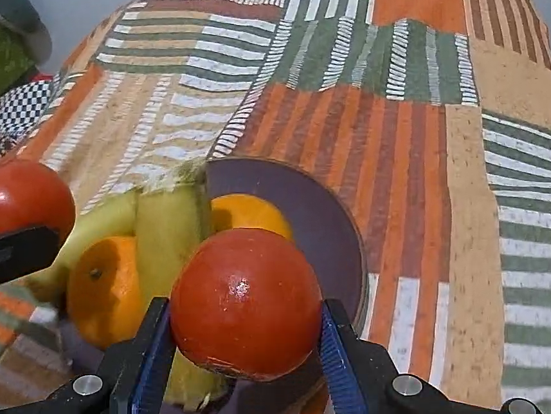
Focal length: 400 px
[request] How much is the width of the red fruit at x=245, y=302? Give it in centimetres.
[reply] 4.1 cm
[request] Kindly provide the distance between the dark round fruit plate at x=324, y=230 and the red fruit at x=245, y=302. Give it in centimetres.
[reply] 14.2 cm
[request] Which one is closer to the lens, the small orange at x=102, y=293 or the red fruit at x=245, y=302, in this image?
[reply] the red fruit
